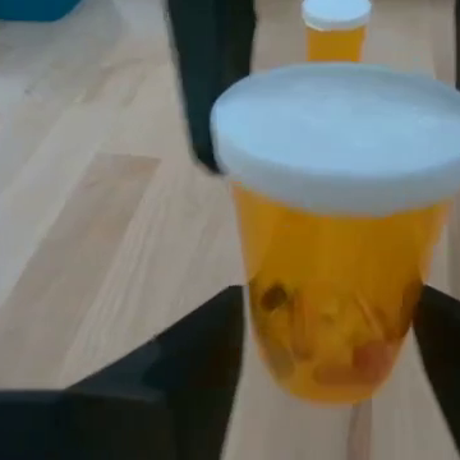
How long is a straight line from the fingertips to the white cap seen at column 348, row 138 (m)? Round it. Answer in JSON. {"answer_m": 0.06}
